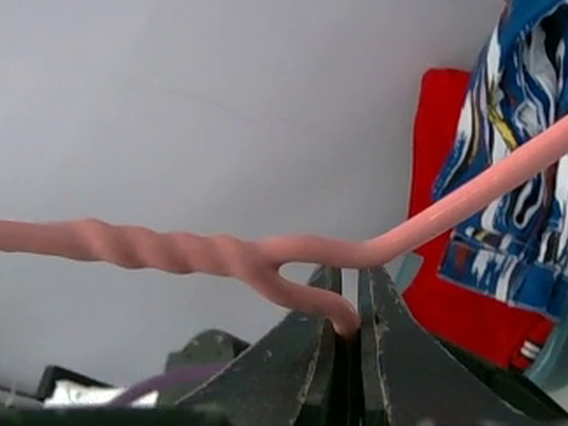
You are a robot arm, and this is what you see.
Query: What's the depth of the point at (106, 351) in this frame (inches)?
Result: Roughly 35.2 inches from the viewpoint.
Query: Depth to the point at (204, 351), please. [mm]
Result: The camera is 397 millimeters from the point at (204, 351).
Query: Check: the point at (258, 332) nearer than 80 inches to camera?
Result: Yes.
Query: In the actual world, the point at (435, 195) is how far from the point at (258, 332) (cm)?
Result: Around 33.9 centimeters, point to point.
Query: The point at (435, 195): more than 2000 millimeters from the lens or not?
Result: No.
